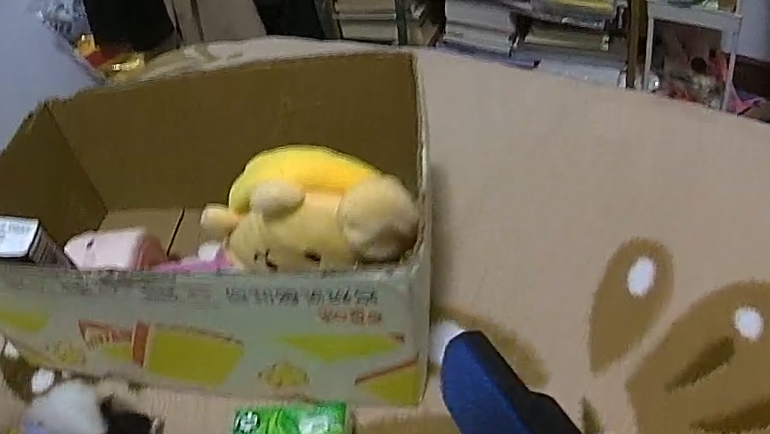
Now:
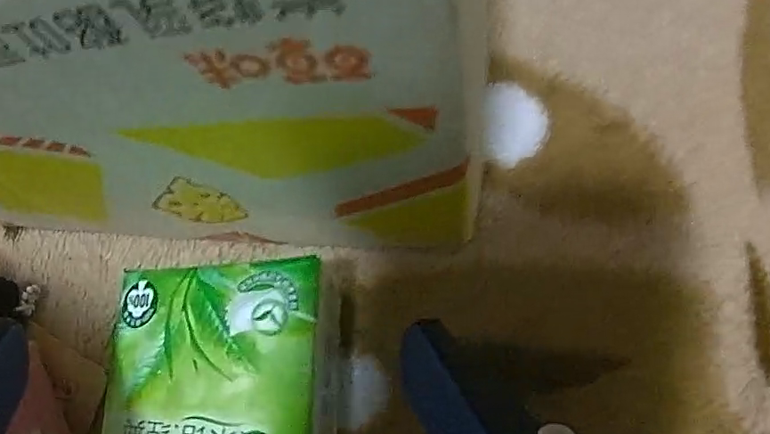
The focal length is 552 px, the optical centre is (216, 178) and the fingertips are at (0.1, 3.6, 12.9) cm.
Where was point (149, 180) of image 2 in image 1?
[266, 360]
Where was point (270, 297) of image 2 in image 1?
[321, 419]
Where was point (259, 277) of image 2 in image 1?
[315, 410]
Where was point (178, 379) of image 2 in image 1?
out of view
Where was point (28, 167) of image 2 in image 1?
[189, 347]
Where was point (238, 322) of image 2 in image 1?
[304, 430]
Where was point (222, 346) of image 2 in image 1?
out of view
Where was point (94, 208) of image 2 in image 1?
[218, 376]
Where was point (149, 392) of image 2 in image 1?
out of view
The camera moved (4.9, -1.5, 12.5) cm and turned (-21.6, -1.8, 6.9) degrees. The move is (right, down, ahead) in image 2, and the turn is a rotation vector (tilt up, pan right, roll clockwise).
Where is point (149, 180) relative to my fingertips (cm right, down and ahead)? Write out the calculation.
Match in image 1: (266, 360)
Lens distortion: small
Without the rotation = (266, 360) rotated by (21.6, 1.8, -6.9) degrees = (289, 138)
Disparity in x = 289 - 149 = 140 px
Pixels from centre = 289 - 216 = 73 px
Depth = (focal length * move right - pixels from centre * move ahead) / disparity = (552 * 4.9 - 73 * 12.5) / 140 = (2704.8 - 912.5) / 140 = 1792.3 / 140 = 12.8 cm
Right of the camera = (x - centre x) * depth / focal length = (149 - 216) * 12.8 / 552 = -1.6 cm
Down from the camera = (y - centre y) * depth / focal length = (180 - 178) * 12.8 / 552 = 0.0 cm
From the fingertips = (right, down, depth) - fingertips = (-1.6, 0.0, 12.8) - (0.1, 3.6, 12.9) = (-1.7, -3.6, -0.1) cm
If I closed now, would that point be between the fingertips? no
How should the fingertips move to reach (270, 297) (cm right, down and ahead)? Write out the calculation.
Match in image 1: (321, 419)
Lens distortion: too large to triangulate
Estimated depth: about 11.5 cm
Right of the camera = (x - centre x) * depth / focal length = (270 - 216) * 11.5 / 552 = 1.1 cm
Down from the camera = (y - centre y) * depth / focal length = (297 - 178) * 11.5 / 552 = 2.5 cm
From the fingertips = (right, down, depth) - fingertips = (1.1, 2.5, 11.5) - (0.1, 3.6, 12.9) = (1.0, -1.1, -1.4) cm
If I closed now, would that point be between the fingertips? maybe
